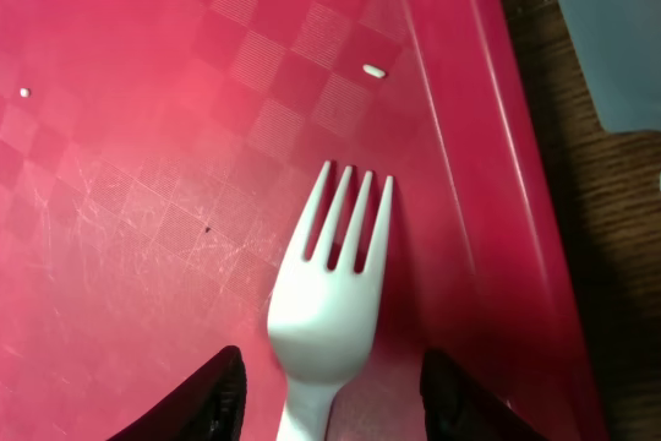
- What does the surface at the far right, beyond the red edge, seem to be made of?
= It looks like dark brown wood, or something with a wood-grain finish.
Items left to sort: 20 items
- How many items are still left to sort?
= 20 items
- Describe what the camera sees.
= A white fork lies on a scratched red surface with a faint checkered pattern and a raised edge, with a few tiny specks scattered around. Two dark gripper fingers reach in from the bottom of the view. Past the red edge on the right there is a dark wood-like surface and part of a grayish-blue object.
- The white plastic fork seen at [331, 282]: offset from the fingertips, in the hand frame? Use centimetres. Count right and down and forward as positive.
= (+0.0, -2.0, +0.5)
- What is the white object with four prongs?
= A fork
